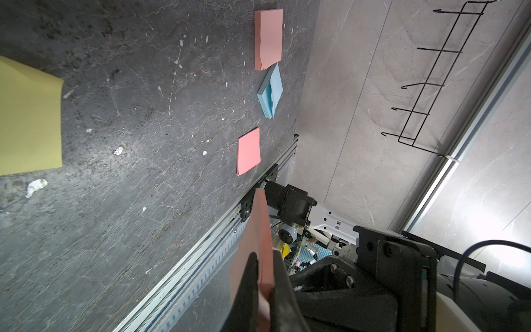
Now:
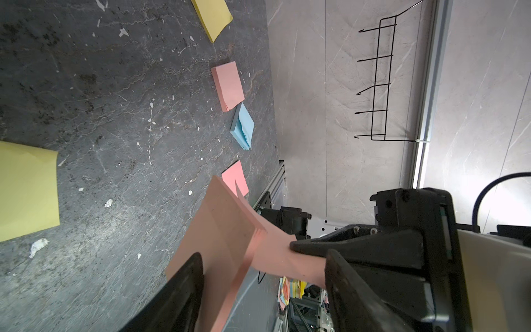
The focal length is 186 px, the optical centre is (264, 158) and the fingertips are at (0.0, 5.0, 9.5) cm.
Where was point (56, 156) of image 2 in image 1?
[62, 85]
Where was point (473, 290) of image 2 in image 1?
out of view
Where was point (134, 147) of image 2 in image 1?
[154, 91]
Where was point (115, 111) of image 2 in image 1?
[138, 41]
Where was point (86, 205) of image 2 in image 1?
[93, 149]
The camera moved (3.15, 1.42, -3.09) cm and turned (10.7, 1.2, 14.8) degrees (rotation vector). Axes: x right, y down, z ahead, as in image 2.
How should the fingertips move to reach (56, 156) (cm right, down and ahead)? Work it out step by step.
In image 1: (62, 85)
Lens distortion: small, but non-square pixels can throw off triangulation
Depth by eye ≈ 14.4 cm
Right of the camera = (x − centre x) × depth ÷ focal length = (56 − 264) × 14.4 ÷ 186 = -16.1 cm
Down from the camera = (y − centre y) × depth ÷ focal length = (156 − 158) × 14.4 ÷ 186 = -0.2 cm
From the fingertips = (right, down, depth) − fingertips = (-16.1, -0.2, 14.4) − (0.0, 5.0, 9.5) = (-16.1, -5.2, 4.9) cm
Between the fingers? no
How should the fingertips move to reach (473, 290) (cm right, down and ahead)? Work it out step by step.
In image 1: out of view, so can't triangulate
Depth by eye ≈ 9.5 cm
Right of the camera ≈ 10.6 cm
Down from the camera ≈ 6.3 cm
From the fingertips = (right, down, depth) − fingertips = (10.6, 6.3, 9.5) − (0.0, 5.0, 9.5) = (10.6, 1.3, 0.0) cm
Between the fingers? no
